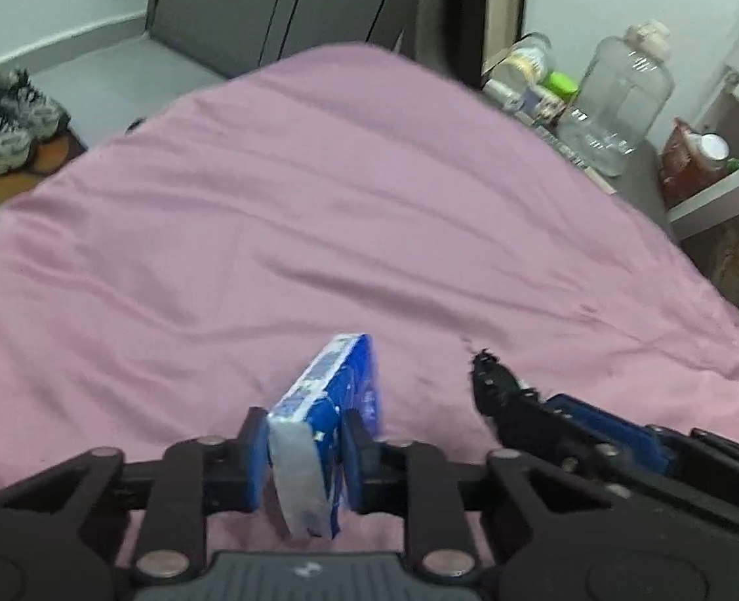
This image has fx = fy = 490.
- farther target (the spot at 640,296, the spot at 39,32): spot at 39,32
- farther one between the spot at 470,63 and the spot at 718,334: spot at 470,63
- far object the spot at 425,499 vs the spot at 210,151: spot at 210,151
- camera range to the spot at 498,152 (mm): 421
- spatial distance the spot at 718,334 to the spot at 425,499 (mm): 478
